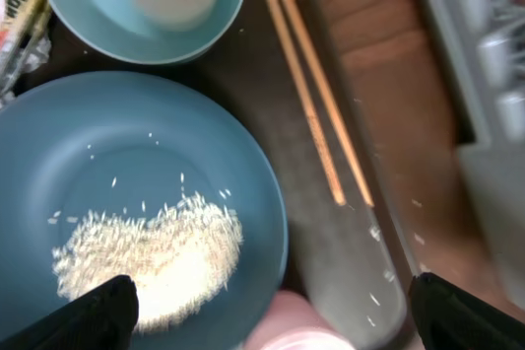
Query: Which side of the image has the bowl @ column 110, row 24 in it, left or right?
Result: Left.
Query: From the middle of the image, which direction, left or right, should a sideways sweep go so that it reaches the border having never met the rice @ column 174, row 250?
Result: Right.
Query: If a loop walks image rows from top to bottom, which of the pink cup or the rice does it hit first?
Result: The rice.
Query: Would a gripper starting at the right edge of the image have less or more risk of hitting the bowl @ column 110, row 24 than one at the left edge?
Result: Less.
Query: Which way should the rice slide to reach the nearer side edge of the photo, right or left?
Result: Left.
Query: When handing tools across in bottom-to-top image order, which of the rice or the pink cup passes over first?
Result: The pink cup.
